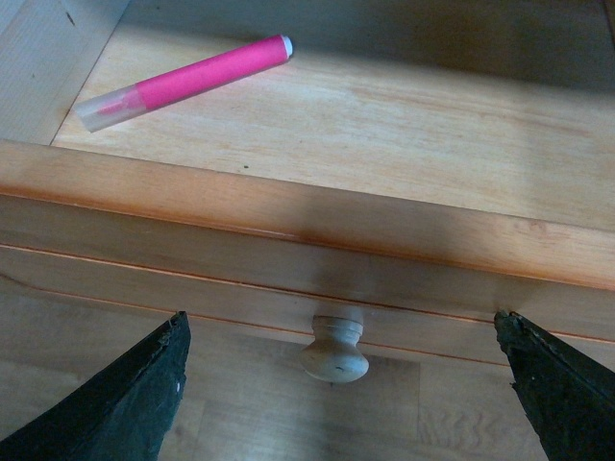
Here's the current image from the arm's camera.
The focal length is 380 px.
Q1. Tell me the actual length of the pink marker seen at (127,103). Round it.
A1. 12 cm

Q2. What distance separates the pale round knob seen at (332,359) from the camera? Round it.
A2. 11 cm

